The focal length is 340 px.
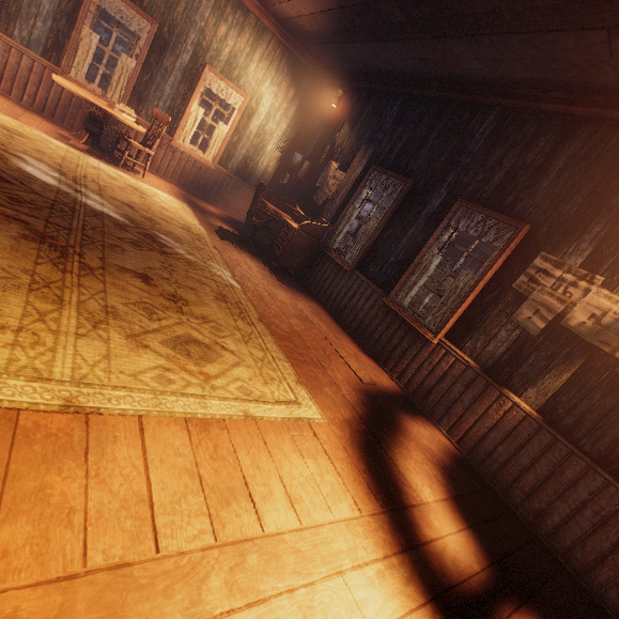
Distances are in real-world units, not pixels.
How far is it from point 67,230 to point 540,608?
4548mm

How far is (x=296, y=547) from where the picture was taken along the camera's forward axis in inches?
64.1

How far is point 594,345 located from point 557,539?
70.1 inches

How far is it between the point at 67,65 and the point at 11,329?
6.74 meters

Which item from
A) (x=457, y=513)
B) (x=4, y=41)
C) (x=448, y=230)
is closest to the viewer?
(x=457, y=513)

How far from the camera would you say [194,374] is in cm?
226

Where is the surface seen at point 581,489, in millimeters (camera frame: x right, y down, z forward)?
(2392, 1582, 2971)

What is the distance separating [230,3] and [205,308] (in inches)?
271

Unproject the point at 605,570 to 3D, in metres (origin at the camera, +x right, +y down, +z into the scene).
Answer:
(2.41, 2.12, 2.73)

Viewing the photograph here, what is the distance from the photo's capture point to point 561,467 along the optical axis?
3.10m

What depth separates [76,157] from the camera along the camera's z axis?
499cm

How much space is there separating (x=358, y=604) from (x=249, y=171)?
8613 millimetres

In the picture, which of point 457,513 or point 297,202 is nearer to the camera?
point 457,513

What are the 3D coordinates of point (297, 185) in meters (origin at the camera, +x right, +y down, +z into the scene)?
(-0.26, -2.83, 7.84)

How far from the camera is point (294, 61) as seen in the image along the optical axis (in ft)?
25.2

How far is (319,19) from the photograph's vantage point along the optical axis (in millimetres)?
5938

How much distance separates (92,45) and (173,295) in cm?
605

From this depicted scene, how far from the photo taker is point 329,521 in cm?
188

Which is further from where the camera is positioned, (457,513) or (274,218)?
(274,218)

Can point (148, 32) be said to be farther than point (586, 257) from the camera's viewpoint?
Yes

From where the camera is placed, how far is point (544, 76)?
3919 millimetres

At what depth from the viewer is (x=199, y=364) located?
2395 millimetres

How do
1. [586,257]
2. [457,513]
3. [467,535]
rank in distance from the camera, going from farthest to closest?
1. [586,257]
2. [457,513]
3. [467,535]
